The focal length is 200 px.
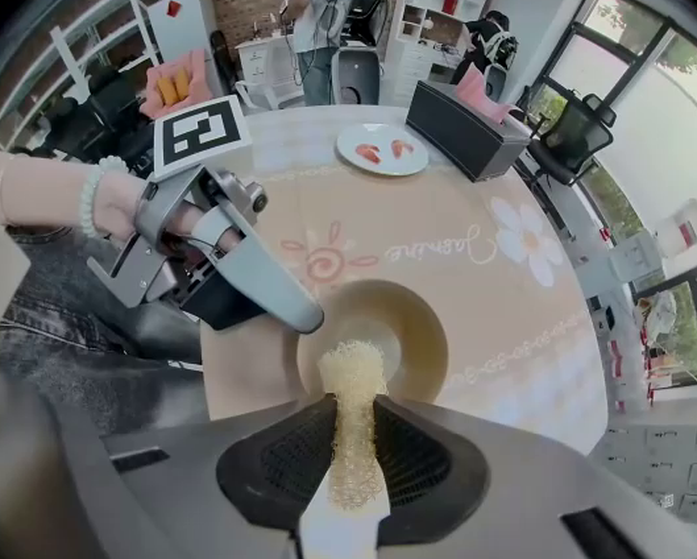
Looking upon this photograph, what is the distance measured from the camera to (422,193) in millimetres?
287

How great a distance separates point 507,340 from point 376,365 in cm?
21.3

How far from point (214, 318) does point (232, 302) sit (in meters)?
0.025

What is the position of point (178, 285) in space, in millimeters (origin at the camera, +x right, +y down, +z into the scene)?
(-128, 2, 125)

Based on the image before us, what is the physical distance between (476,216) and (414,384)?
0.271m

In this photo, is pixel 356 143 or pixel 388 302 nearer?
pixel 388 302

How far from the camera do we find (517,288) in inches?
9.26

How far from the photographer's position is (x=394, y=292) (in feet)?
0.557

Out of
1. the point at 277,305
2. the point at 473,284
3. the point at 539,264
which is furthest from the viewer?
the point at 539,264

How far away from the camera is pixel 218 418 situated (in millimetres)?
155

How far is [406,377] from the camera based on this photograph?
6.64 inches

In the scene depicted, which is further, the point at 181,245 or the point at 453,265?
the point at 453,265

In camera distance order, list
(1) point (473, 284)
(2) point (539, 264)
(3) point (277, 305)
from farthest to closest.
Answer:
(2) point (539, 264)
(1) point (473, 284)
(3) point (277, 305)

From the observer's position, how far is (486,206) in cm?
29.2

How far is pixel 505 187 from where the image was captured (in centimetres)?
32.4

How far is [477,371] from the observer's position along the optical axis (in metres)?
0.189

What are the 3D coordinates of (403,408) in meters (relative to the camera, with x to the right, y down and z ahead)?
(0.028, 0.064, 0.085)

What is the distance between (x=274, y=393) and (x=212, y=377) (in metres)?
0.071

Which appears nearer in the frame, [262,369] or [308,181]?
[262,369]

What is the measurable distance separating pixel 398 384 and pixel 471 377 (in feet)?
0.307

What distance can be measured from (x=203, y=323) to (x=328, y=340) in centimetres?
14.5

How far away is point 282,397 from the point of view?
0.170 meters

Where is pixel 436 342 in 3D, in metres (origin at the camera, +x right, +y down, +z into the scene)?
(0.075, 0.052, 0.154)
